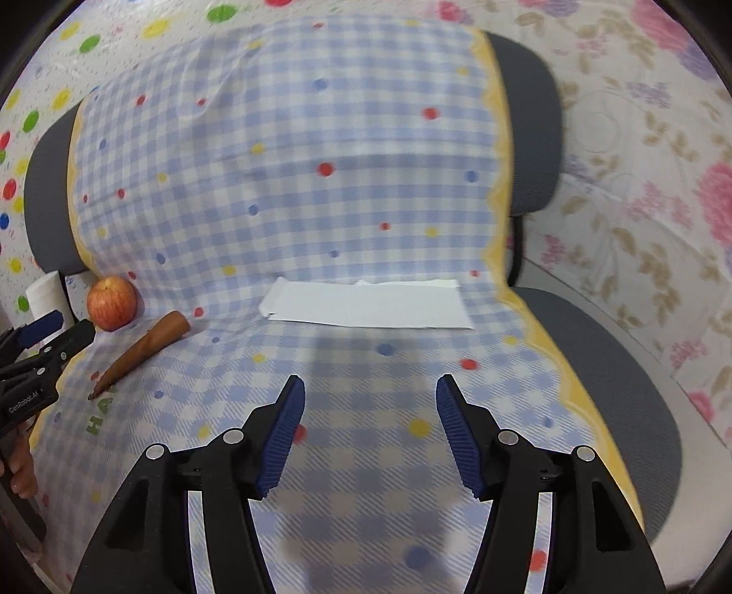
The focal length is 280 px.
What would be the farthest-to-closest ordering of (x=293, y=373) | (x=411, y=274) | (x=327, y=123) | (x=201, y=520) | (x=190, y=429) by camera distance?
1. (x=411, y=274)
2. (x=327, y=123)
3. (x=293, y=373)
4. (x=190, y=429)
5. (x=201, y=520)

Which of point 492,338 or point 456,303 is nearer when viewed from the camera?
point 492,338

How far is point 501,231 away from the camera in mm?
313

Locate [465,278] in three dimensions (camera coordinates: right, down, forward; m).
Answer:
(0.119, -0.041, 0.332)

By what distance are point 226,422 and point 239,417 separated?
1.0 cm

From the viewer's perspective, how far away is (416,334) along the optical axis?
25.8cm

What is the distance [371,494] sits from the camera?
0.455 feet

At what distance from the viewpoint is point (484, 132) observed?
25.0cm

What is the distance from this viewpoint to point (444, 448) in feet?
0.54

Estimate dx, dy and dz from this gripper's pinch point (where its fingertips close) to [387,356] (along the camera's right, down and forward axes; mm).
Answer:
(14, 1, 105)

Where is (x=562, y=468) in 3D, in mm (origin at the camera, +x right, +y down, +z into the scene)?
(58, 47, 60)

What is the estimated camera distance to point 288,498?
131 mm

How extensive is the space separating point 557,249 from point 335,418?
464 millimetres

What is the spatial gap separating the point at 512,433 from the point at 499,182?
0.976 feet

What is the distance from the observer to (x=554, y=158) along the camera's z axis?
0.26 metres

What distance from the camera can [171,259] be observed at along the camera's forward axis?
26.9 centimetres

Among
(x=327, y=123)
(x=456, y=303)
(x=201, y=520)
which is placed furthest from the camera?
(x=456, y=303)

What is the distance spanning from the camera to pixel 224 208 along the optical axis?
25.7cm

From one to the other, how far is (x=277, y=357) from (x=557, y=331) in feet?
0.90

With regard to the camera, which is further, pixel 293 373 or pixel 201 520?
pixel 293 373

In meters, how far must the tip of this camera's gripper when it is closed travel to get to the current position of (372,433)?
0.06

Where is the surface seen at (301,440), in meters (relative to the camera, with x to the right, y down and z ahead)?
(-0.044, 0.083, 0.165)

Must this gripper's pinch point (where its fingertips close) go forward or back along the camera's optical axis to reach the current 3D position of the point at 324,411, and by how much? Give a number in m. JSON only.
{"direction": "forward", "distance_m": 0.056}

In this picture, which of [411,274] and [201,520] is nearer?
[201,520]

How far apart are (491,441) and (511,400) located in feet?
0.47

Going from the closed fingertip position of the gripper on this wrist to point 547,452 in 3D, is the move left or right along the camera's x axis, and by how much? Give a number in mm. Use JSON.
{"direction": "right", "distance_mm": 55}

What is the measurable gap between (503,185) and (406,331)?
207 millimetres
